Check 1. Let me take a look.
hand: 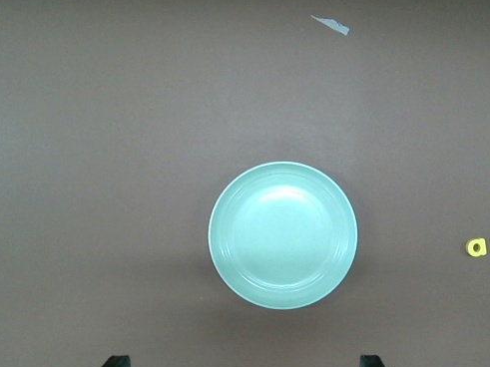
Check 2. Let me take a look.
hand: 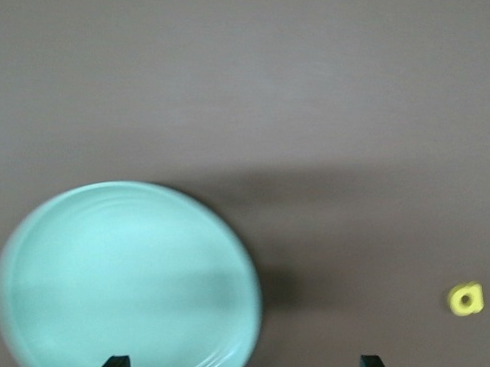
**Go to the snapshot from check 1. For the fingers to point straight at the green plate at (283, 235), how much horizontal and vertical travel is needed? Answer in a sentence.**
Move 2.8 cm right and 0.5 cm up to align with the green plate at (283, 235).

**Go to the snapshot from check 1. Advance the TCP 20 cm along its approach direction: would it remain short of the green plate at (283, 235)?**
yep

